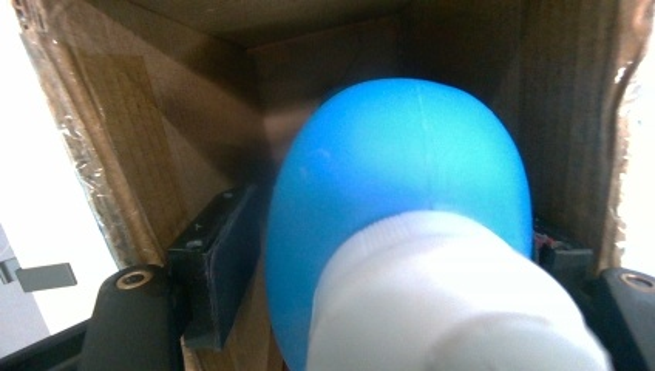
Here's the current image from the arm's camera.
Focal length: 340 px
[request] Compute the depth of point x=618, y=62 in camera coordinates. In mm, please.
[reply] The distance between the lens and point x=618, y=62 is 57 mm.
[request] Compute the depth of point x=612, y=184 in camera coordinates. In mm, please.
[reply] The distance between the lens and point x=612, y=184 is 62 mm.
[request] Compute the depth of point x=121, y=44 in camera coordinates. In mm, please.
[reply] The distance between the lens and point x=121, y=44 is 72 mm.
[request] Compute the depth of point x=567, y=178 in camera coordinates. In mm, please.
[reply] The distance between the lens and point x=567, y=178 is 74 mm.
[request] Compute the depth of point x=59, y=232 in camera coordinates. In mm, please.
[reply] The distance between the lens and point x=59, y=232 is 260 mm.
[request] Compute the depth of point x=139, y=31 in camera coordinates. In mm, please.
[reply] The distance between the lens and point x=139, y=31 is 81 mm.
